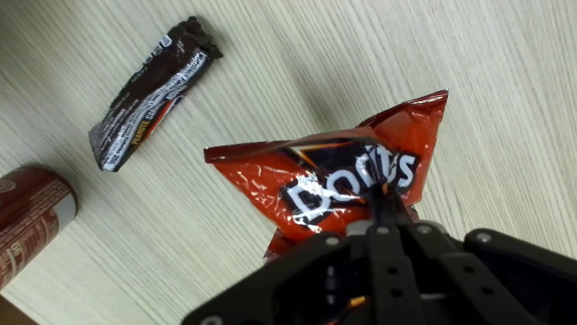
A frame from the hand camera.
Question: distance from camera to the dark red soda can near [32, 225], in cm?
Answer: 24.5

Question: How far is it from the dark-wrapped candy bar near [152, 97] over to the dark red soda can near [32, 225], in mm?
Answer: 117

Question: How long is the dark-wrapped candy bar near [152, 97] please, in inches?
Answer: 4.7

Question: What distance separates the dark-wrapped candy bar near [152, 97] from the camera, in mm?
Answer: 246

